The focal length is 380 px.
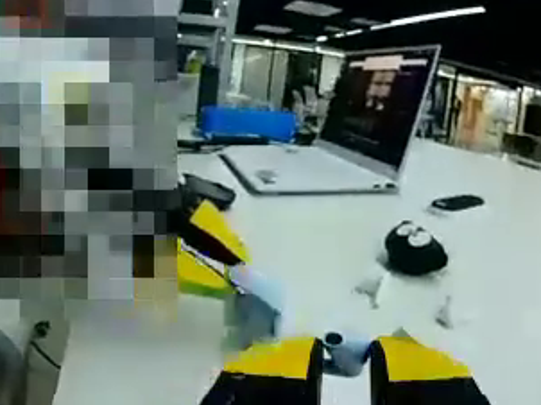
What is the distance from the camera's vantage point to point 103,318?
9.34 inches

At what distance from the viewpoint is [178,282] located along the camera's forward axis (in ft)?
0.69

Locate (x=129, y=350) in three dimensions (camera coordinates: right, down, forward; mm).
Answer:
(-90, 91, 211)

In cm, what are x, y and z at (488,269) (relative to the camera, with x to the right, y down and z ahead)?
(21.8, 7.5, 33.6)

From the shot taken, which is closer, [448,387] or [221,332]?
[448,387]

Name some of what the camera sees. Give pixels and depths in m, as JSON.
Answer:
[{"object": "earbud", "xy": [343, 352], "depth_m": 0.116}]

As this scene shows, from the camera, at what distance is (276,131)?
1095mm

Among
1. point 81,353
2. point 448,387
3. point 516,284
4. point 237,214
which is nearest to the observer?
point 448,387

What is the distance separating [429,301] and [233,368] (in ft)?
0.78

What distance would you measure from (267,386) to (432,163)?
3.132ft

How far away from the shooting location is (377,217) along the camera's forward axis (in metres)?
0.48

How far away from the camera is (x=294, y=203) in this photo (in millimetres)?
522

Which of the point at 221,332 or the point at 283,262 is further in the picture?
the point at 283,262

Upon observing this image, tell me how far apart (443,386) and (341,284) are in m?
0.24

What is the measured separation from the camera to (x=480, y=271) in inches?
13.09

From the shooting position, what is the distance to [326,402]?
0.599 ft

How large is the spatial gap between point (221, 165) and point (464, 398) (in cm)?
66.7

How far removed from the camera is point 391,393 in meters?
0.08
